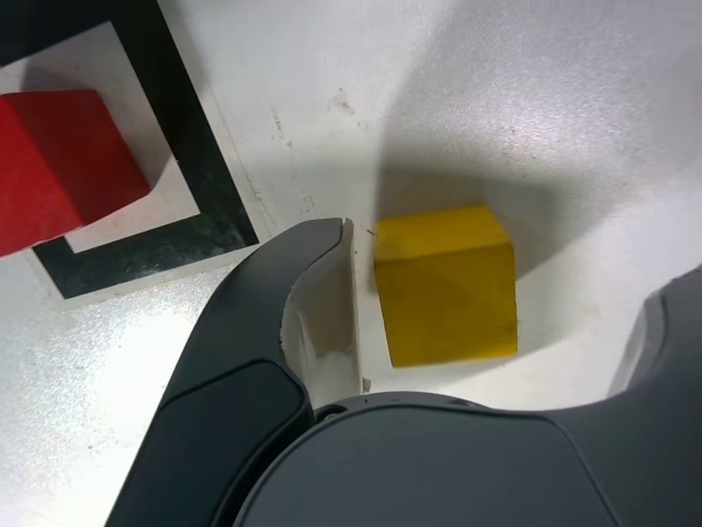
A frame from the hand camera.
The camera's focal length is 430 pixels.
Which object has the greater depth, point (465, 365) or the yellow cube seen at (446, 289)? point (465, 365)
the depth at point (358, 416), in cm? ~6.1 centimetres
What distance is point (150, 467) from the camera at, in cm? ~6.0 centimetres
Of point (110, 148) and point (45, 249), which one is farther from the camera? point (45, 249)
